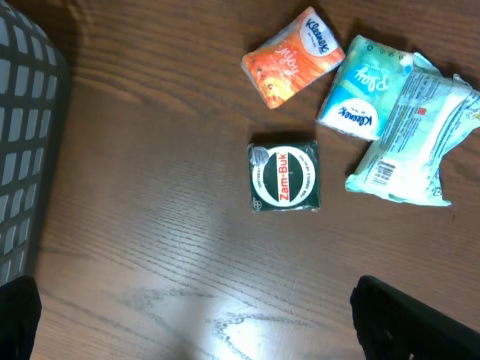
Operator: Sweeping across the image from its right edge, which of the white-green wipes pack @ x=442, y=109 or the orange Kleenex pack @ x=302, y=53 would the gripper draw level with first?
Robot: the white-green wipes pack
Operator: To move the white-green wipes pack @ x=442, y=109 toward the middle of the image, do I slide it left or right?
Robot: left
